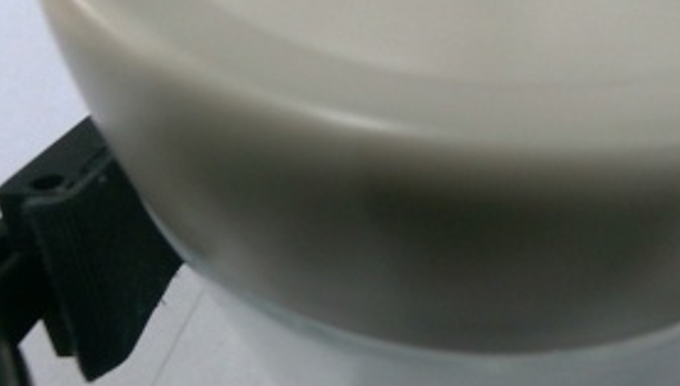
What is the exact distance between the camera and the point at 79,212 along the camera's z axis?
7.4 centimetres

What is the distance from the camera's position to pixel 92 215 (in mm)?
76

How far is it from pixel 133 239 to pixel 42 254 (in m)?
0.012

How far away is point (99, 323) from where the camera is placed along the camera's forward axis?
0.264ft

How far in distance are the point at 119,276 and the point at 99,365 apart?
1.3 cm

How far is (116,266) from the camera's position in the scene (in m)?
0.082

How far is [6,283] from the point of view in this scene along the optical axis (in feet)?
0.245

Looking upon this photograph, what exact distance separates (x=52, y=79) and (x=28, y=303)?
0.709 feet

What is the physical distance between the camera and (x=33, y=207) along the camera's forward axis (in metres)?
0.072

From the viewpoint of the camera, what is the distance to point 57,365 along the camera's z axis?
0.632 ft

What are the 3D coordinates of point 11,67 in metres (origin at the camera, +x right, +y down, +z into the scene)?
(-0.153, -0.060, 0.267)

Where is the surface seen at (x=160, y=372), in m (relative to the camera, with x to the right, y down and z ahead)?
(-0.058, 0.059, 0.188)

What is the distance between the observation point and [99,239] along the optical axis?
0.254ft

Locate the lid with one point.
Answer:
[477, 43]
